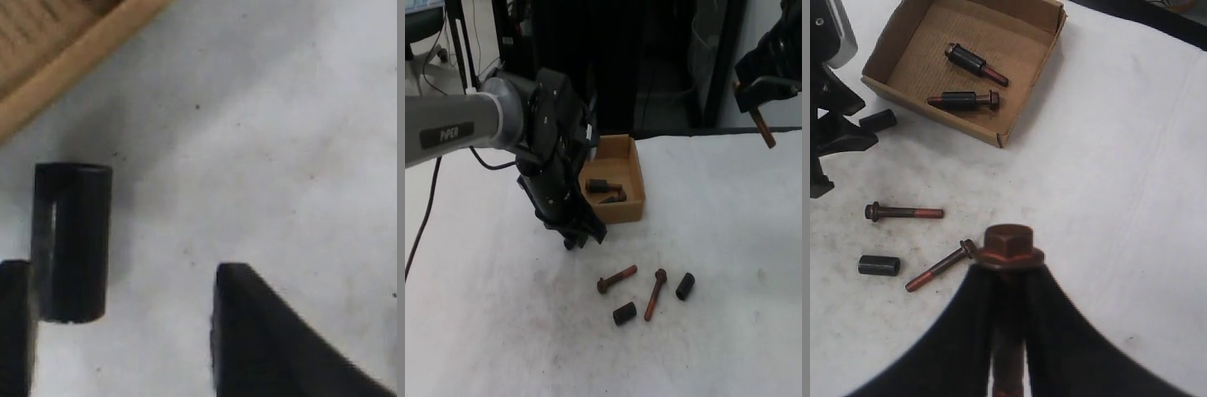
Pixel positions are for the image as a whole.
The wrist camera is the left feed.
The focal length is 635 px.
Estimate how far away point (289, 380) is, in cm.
7.7
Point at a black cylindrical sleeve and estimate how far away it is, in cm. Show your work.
Position in the image: (70, 244)
Opposite edges: (66, 323), (73, 163)
Span in the image = sqrt((73 - 66)^2 + (323 - 163)^2) = 160 px
Real span ≈ 3.5 cm
Distance from the camera = focal length * real span / span in the image = 635 * 3.5 / 160 = 13.9 cm
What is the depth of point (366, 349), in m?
0.158
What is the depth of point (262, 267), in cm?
15.7
